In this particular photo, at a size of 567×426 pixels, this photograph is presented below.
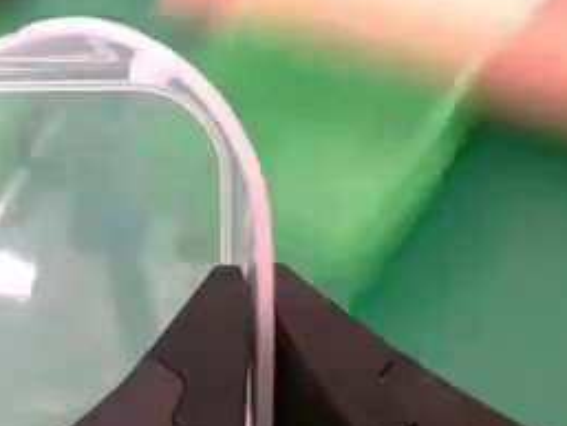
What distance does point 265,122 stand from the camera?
428 millimetres

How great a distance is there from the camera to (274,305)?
0.297 ft

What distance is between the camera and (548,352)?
30.9cm

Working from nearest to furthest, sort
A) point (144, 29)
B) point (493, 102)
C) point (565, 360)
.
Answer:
point (565, 360)
point (493, 102)
point (144, 29)

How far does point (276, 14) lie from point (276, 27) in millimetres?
10

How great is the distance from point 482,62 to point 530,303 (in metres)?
0.106

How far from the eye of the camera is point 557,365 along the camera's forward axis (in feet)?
1.003

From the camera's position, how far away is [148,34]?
0.531m

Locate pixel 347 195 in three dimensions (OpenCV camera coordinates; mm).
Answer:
(31, -10, 380)

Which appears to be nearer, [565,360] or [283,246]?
[565,360]

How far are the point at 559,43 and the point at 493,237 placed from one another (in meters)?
0.089

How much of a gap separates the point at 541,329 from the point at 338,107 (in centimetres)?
16.3

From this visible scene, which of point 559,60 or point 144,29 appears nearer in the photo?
point 559,60

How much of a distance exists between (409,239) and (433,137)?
59mm

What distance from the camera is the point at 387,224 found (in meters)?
0.339

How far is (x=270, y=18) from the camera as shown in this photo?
0.415 m

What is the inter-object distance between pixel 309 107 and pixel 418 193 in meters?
0.104

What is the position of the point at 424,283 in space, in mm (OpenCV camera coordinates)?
(63, 32, 344)

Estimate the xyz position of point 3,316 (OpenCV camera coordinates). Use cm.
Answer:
(-7.1, 2.6, 17.5)

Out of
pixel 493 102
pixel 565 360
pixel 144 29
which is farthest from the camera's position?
pixel 144 29

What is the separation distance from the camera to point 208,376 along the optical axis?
7.0 cm

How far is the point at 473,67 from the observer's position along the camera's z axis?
33.0cm
